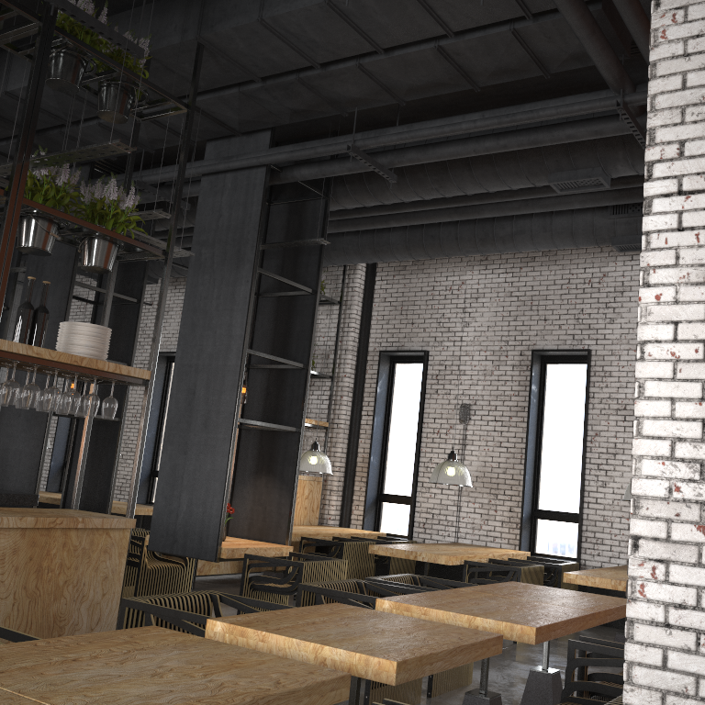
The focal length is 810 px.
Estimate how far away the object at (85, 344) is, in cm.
551.2
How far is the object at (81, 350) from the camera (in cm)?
550.5
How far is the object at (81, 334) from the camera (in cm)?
552.2
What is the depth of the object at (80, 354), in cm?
549.9
